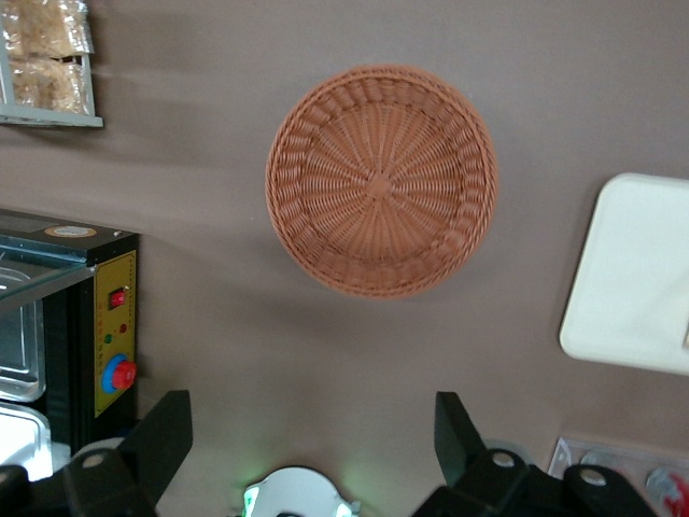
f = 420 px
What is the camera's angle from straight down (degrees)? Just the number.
15
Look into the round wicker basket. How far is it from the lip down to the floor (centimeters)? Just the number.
4.6
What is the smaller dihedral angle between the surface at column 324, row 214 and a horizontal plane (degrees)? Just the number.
2
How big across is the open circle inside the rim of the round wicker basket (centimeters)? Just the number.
27.4
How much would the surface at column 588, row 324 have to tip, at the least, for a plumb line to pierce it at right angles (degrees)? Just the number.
1
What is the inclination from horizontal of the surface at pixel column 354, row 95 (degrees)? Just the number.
57
